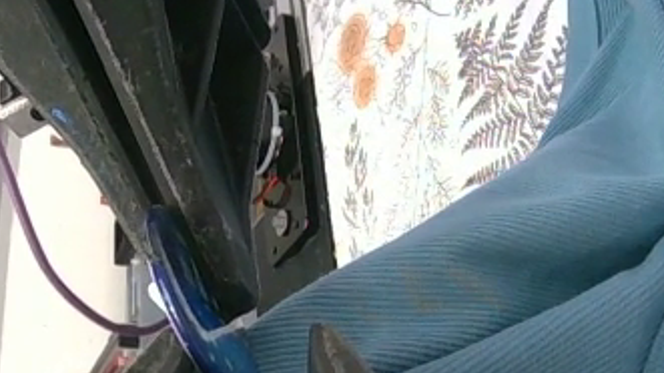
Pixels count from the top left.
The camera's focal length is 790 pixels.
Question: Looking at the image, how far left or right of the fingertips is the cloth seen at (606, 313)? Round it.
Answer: Right 0.08 meters

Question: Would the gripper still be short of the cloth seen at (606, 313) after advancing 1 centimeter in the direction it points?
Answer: Yes

